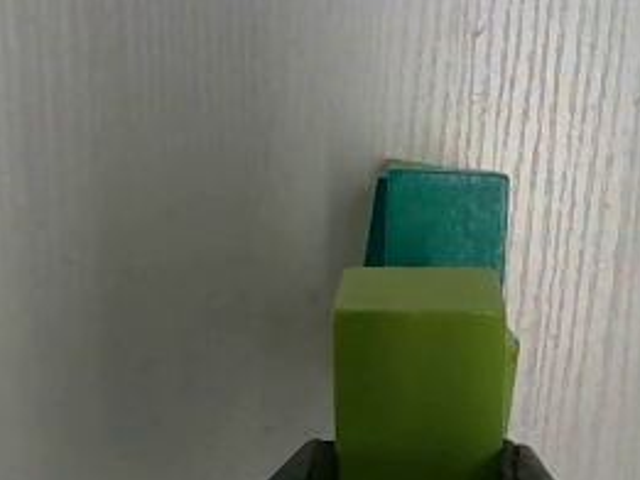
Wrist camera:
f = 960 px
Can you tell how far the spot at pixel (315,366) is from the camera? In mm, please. 274
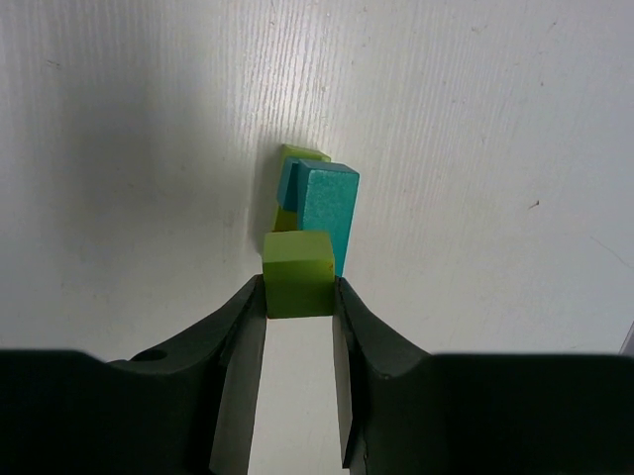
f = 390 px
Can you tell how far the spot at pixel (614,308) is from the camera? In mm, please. 371
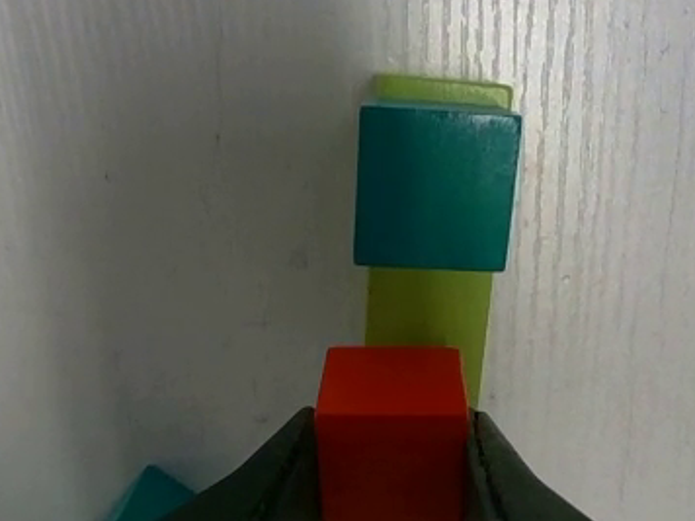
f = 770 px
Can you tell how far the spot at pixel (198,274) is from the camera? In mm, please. 177
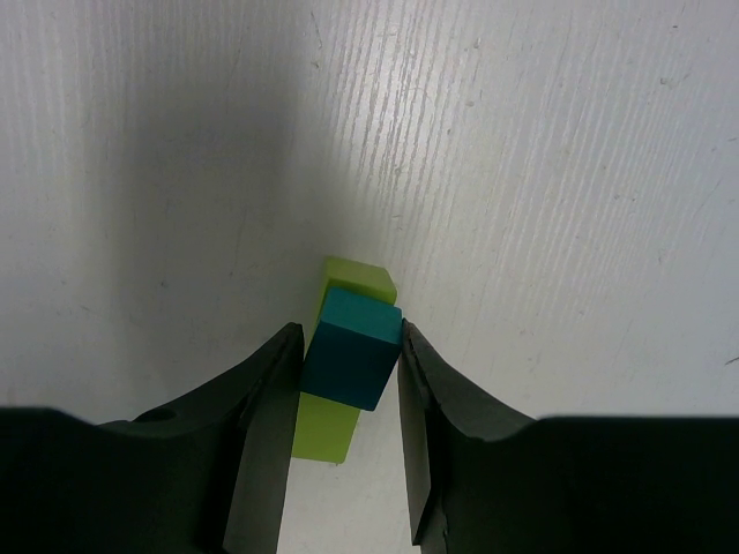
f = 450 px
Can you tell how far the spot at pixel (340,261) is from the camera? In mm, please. 170
